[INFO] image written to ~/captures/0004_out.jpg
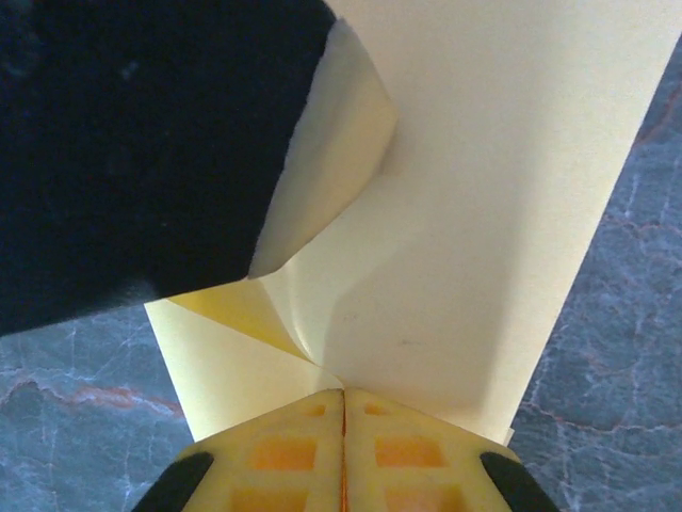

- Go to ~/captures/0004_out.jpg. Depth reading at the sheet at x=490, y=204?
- 3.4 in.
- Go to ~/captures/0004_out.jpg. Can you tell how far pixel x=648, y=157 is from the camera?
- 3.1 in.
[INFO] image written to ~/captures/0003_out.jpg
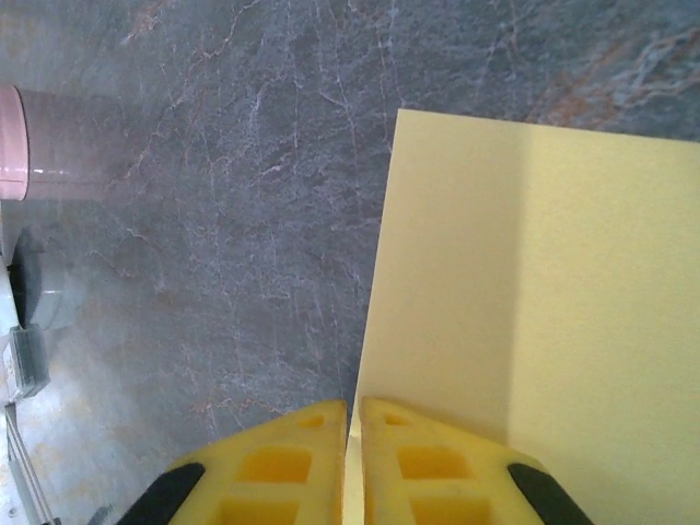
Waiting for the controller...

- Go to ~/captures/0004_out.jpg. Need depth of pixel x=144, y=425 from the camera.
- 4.4 in.
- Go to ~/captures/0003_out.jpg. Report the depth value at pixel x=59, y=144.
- 10.3 in.
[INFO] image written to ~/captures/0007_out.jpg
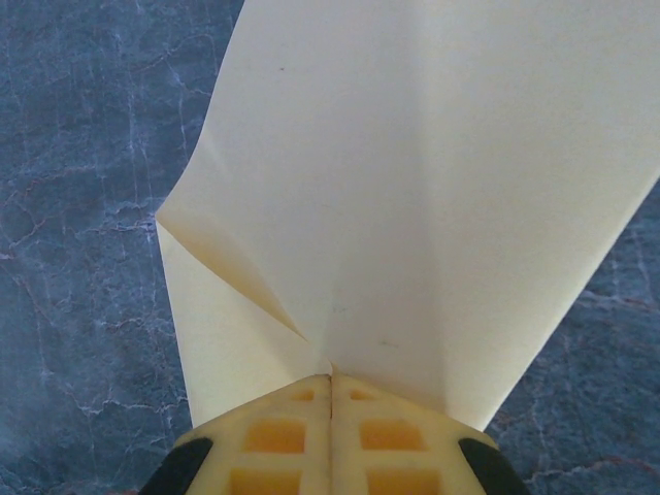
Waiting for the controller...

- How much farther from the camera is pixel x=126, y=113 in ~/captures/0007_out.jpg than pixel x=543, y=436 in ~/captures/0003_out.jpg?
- 2.2 in.
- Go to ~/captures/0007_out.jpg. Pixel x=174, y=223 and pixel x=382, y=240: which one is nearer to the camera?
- Pixel x=382, y=240.
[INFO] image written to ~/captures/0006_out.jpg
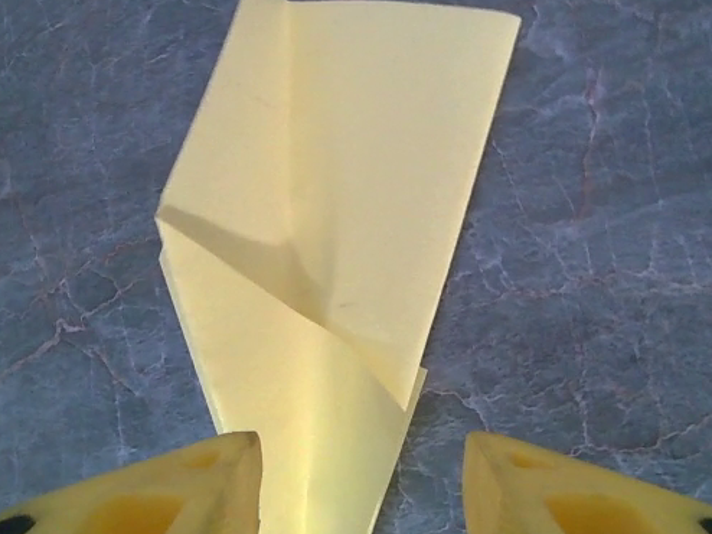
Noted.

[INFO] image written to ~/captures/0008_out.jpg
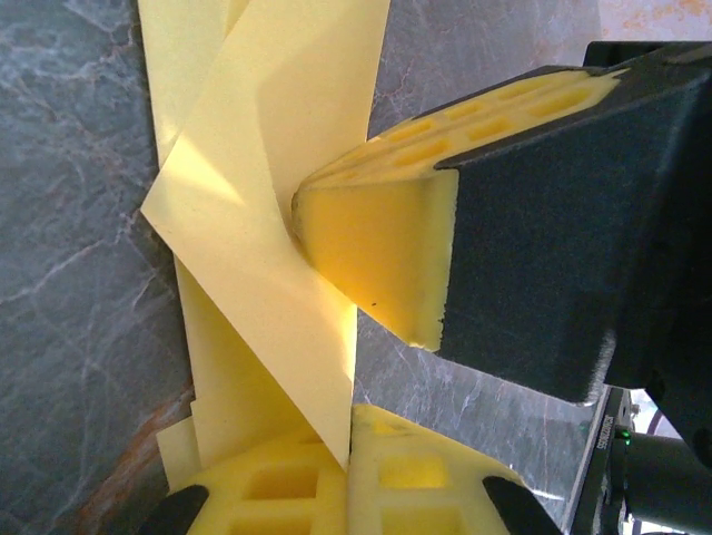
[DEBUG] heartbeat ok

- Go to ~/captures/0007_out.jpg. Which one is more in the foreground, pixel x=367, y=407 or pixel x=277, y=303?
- Pixel x=367, y=407.
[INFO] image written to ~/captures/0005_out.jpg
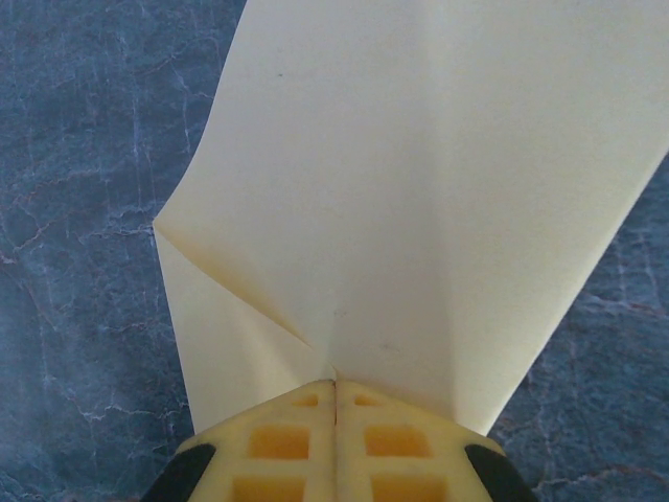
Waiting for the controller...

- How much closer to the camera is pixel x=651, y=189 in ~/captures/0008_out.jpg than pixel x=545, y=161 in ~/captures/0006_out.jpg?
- 3.4 in.
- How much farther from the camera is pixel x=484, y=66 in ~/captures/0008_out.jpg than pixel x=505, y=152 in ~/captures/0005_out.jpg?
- 4.5 in.
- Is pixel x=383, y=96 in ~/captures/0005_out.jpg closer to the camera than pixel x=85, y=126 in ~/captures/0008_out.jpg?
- No.
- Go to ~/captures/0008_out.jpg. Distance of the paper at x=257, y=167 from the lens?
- 3.5 in.
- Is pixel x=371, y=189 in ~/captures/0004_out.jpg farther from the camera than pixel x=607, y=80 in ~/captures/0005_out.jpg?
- Yes.
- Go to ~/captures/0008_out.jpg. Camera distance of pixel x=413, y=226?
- 2.8 in.
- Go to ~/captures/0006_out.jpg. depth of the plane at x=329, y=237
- 6.7 in.
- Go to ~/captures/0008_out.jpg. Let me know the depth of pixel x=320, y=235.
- 3.5 in.
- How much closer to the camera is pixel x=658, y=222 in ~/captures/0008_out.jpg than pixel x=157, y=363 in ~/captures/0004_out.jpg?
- 1.7 in.
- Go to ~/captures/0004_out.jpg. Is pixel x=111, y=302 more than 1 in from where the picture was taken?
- Yes.
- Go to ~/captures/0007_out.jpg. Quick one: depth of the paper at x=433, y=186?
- 3.3 in.
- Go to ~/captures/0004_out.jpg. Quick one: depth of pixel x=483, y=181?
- 3.4 in.
